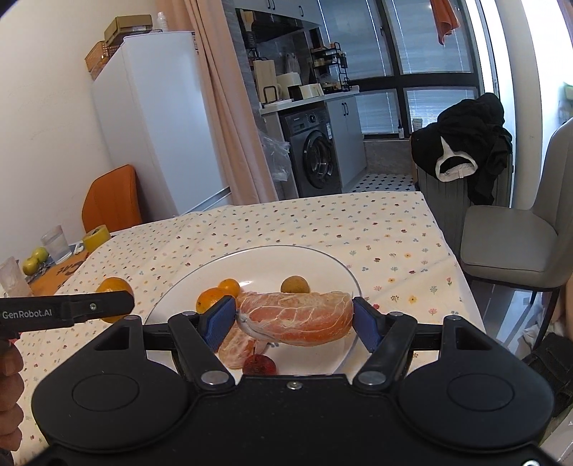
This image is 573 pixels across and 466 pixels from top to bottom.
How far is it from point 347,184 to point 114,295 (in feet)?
7.64

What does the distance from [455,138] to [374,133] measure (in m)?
1.87

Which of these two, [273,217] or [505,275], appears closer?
[273,217]

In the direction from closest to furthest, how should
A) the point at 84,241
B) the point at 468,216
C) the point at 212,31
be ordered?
the point at 84,241, the point at 468,216, the point at 212,31

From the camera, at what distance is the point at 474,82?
1.68 meters

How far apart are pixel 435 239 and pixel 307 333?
256 mm

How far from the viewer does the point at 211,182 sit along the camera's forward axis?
1.21 m

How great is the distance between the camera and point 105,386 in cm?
4.3

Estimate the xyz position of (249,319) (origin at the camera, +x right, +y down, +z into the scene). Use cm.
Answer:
(-2.1, 3.9, 12.1)

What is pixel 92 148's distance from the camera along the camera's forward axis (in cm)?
109.8

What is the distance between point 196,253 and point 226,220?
119 mm

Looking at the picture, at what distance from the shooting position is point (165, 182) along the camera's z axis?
1.00 meters

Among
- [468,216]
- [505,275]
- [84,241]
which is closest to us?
[84,241]

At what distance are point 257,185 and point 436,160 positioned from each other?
871mm

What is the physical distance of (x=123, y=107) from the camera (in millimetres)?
905

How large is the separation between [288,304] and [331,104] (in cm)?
220.3

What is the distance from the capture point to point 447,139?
873mm

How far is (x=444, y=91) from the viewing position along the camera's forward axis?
1947mm

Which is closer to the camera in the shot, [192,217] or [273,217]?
[273,217]

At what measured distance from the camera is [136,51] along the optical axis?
759 millimetres

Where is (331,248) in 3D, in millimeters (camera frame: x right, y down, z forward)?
(47, 14, 338)

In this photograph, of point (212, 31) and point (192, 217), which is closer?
point (192, 217)

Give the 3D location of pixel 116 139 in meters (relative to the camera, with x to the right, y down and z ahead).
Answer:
(-0.897, -0.493, 1.064)
